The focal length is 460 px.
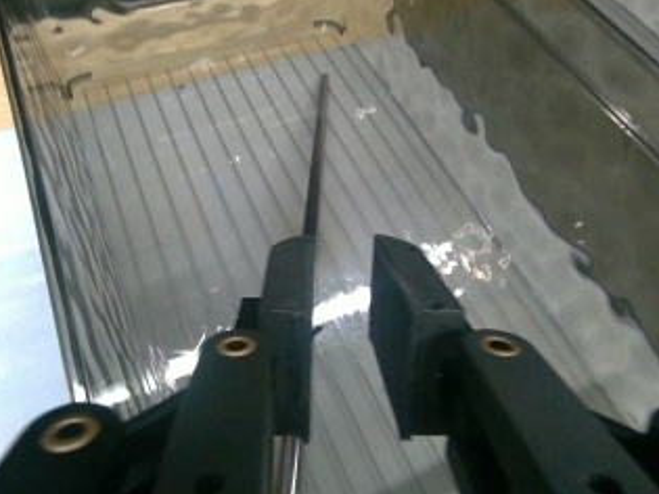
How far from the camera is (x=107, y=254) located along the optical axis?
172 millimetres

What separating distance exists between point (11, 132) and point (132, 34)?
0.07 metres

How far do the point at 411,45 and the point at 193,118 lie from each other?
4.53 inches

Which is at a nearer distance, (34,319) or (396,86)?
(34,319)

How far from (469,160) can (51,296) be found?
0.17m

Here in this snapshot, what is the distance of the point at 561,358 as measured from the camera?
0.578 ft

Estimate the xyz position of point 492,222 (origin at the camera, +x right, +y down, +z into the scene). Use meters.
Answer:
(0.069, -0.010, 0.198)

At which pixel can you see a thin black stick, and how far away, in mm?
(314, 160), 206 mm

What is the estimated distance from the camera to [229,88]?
0.723ft

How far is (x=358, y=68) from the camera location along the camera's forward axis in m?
0.24

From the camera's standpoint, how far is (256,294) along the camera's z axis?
0.566 ft

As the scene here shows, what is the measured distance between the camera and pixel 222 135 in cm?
20.7

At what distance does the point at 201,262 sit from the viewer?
0.18 m

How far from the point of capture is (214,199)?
190 mm

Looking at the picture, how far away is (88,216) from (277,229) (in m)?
0.07

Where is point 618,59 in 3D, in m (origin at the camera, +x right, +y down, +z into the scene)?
(0.093, -0.061, 0.151)

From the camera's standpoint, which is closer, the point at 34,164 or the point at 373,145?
the point at 34,164

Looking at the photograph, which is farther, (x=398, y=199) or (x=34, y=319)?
(x=398, y=199)
